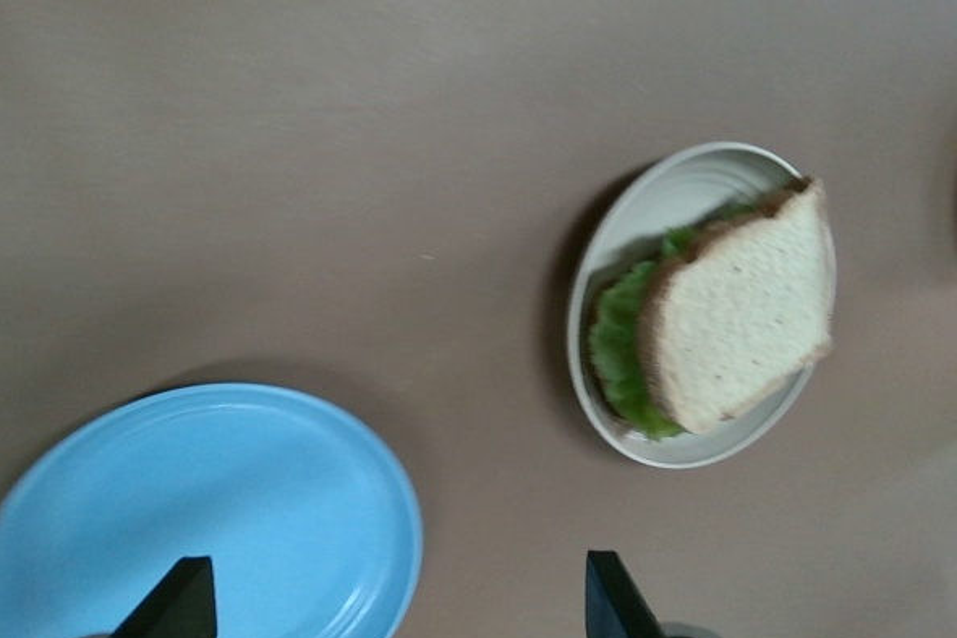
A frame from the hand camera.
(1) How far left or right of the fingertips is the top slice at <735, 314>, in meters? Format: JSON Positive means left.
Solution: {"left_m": -0.176}
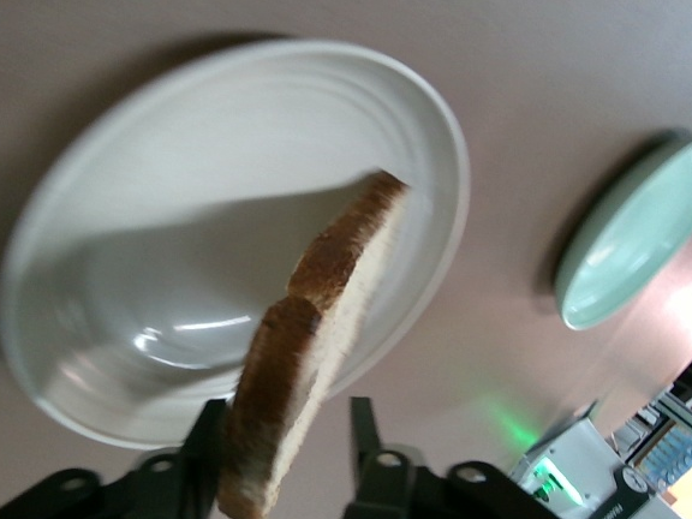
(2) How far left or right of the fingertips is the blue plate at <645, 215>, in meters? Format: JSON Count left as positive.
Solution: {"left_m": -0.307}
